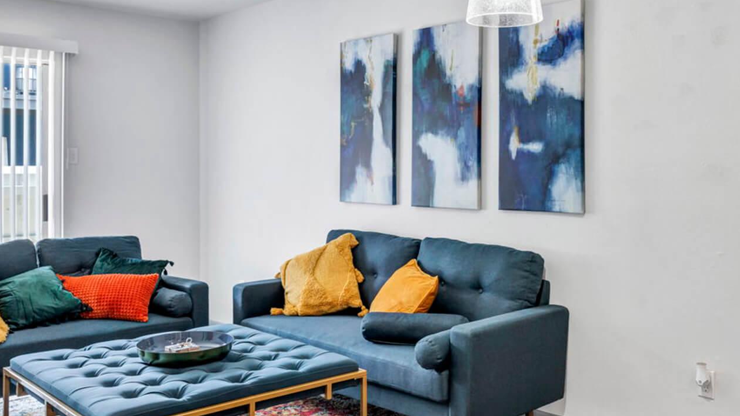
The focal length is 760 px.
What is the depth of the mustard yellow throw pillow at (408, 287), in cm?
383.2
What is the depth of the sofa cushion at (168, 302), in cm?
435.2
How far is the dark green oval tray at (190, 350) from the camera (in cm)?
297.9
